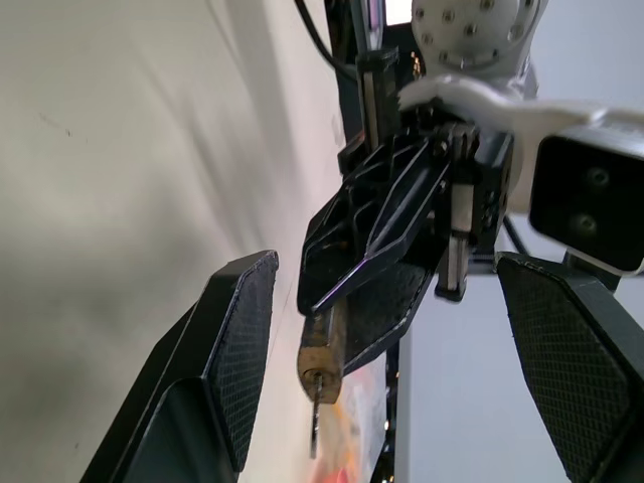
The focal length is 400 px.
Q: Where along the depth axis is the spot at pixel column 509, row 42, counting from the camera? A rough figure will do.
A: 156 mm
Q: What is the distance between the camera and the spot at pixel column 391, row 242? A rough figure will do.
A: 94 mm
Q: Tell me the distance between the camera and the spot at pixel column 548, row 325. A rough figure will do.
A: 76 mm
